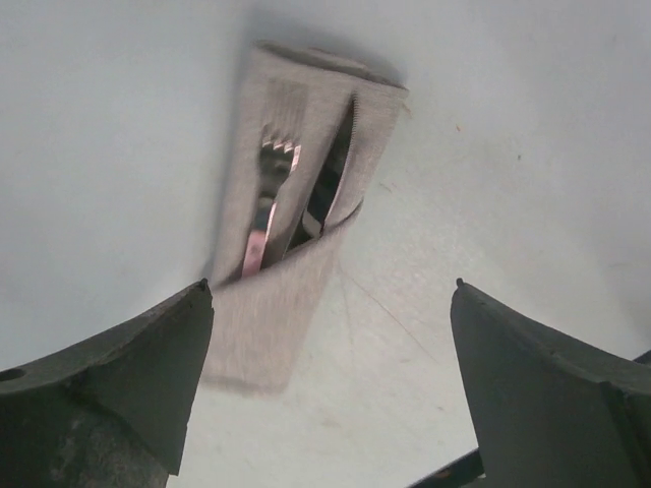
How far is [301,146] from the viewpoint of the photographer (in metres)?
0.265

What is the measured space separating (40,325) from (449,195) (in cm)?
34.9

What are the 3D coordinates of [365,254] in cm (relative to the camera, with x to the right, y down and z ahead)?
(2.9, 0.8, 31.6)

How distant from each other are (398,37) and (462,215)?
12.1 cm

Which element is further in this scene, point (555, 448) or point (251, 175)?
point (251, 175)

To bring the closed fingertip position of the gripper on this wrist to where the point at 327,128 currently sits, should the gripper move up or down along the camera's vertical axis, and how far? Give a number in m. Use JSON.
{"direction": "up", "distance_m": 0.085}

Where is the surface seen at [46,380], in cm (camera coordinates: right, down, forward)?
(-4.6, 2.2, 7.2)

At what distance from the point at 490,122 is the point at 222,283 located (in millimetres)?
210

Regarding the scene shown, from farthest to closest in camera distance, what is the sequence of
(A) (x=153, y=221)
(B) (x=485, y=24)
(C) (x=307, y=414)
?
(C) (x=307, y=414) → (A) (x=153, y=221) → (B) (x=485, y=24)

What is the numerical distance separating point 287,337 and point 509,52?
236 millimetres

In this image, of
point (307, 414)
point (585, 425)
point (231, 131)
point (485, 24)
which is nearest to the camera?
point (585, 425)

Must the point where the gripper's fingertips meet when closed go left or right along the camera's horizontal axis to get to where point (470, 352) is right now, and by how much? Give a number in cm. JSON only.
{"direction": "right", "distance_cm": 4.1}

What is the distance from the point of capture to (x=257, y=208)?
285 mm

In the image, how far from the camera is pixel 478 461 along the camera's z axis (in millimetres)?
386

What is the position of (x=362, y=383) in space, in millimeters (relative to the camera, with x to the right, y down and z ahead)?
(31, 116, 363)

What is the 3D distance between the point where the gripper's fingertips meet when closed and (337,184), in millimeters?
139

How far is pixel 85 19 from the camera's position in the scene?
27.3 cm

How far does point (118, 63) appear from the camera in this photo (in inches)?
11.06

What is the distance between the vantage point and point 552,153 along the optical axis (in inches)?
10.80

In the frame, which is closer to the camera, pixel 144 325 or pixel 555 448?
pixel 555 448

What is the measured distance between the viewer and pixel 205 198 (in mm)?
311

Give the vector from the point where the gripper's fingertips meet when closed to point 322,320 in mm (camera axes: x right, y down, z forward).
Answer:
(-4, 43, 192)

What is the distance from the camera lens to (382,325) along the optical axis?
33.9 cm

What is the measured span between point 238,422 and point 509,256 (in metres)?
0.272

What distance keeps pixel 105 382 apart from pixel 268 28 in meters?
0.240

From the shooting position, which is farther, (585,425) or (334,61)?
(334,61)

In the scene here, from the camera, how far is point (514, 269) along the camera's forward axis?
1.013 feet
